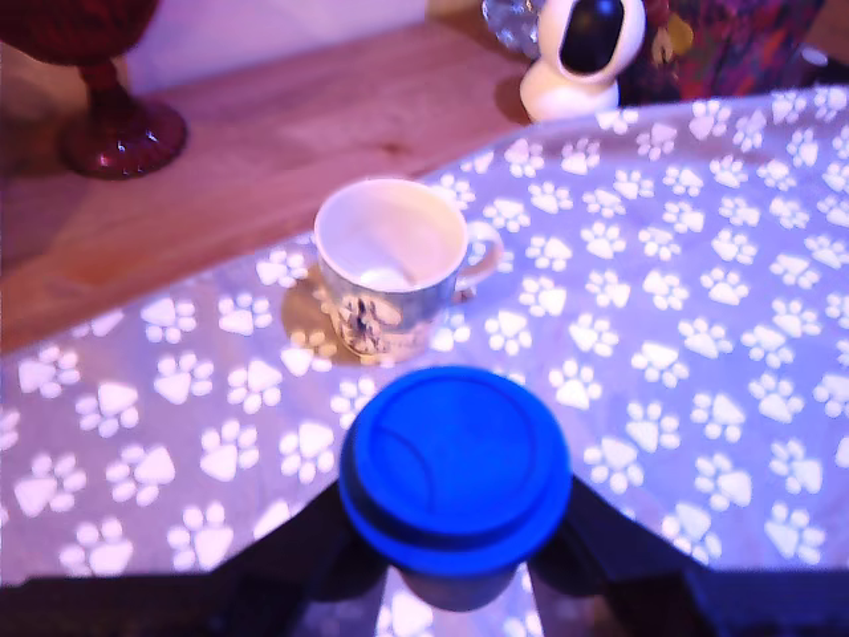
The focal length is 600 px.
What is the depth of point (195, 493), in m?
0.308
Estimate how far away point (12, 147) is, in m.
0.442
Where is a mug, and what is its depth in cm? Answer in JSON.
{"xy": [393, 239], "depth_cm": 37.2}
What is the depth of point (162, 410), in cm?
33.2
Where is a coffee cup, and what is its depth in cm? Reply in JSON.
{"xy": [455, 471], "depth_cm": 8.7}
